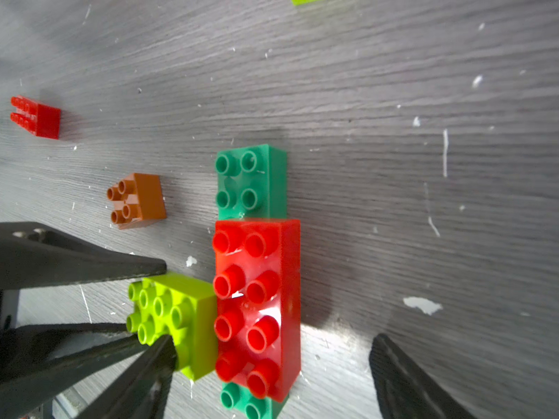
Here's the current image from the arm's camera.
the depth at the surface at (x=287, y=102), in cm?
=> About 12.3 centimeters from the camera.
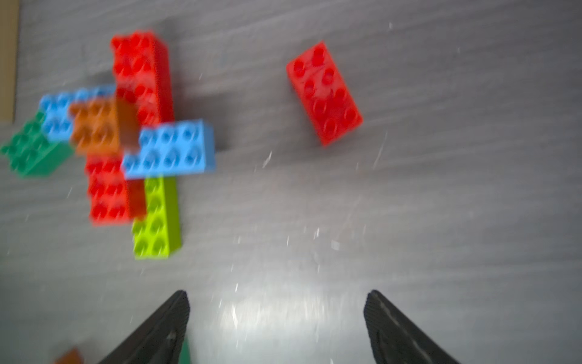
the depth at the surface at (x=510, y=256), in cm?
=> About 15.1 centimeters from the camera.
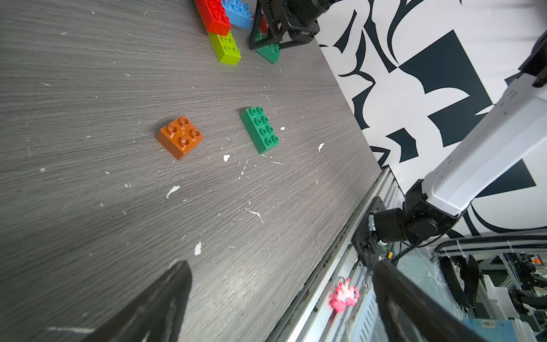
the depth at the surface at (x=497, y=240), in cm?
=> About 54.6 centimeters from the camera.
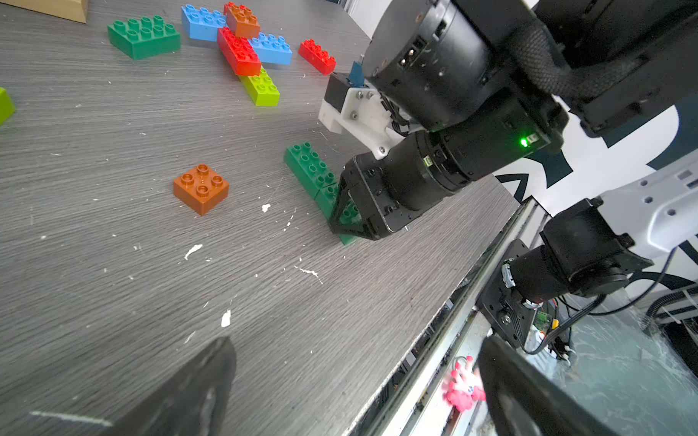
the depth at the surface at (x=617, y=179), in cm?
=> About 51.0 centimeters from the camera.
